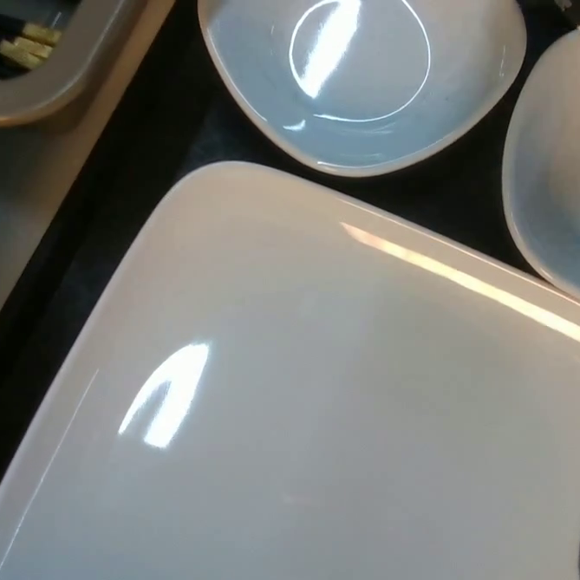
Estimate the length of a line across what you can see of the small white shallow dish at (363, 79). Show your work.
Physical span ≈ 11.6 cm
Edge pixels: (228, 88), (508, 88)
Span in pixels = 508 - 228 = 280 px
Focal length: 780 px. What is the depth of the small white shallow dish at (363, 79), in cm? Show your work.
Distance from the camera = focal length · physical span / span in pixels = 780 · 11.6 / 280 = 32.3 cm
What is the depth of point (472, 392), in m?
0.318
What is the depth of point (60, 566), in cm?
28.9
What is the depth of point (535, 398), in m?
0.319
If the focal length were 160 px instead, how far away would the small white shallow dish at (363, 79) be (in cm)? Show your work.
Distance from the camera = focal length · physical span / span in pixels = 160 · 11.6 / 280 = 6.6 cm
